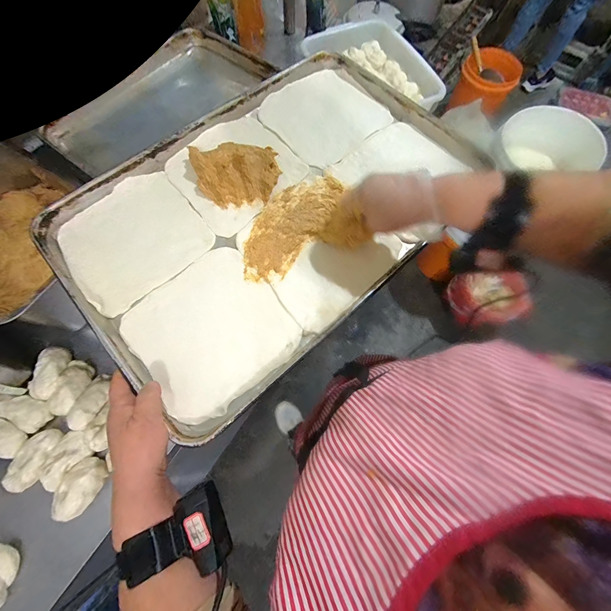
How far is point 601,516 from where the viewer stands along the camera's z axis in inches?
5.10

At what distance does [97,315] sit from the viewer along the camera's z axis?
0.36 m

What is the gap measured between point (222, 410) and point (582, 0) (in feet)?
9.45

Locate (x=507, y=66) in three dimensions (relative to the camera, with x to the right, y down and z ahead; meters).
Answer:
(1.267, -1.505, 1.736)

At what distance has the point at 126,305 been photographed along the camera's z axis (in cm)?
36.9

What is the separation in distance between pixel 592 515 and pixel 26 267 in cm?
78.8

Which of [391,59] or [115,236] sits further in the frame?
[391,59]

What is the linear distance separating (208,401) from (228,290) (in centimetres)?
14.7

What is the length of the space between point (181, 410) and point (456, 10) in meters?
2.33

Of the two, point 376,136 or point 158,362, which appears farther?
point 376,136

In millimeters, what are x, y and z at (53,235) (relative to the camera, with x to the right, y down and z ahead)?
(-371, -103, 406)

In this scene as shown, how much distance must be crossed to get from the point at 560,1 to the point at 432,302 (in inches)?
81.32

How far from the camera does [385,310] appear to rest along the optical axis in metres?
1.42

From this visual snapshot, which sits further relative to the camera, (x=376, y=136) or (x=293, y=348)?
(x=376, y=136)

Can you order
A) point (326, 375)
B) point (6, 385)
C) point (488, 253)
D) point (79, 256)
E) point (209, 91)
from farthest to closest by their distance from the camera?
point (326, 375) → point (209, 91) → point (6, 385) → point (79, 256) → point (488, 253)

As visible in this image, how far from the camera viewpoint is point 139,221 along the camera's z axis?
1.375 ft

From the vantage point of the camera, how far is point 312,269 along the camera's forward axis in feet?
1.29

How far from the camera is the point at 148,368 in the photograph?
34.7cm

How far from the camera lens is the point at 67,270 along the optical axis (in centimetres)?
37.7

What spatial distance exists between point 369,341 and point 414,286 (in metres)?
0.38

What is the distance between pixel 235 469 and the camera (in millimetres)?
1198

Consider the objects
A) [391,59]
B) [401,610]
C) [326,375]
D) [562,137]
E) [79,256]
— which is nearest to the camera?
[401,610]

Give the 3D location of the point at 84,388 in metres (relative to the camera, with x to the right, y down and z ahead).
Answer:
(-0.404, 0.151, 0.505)
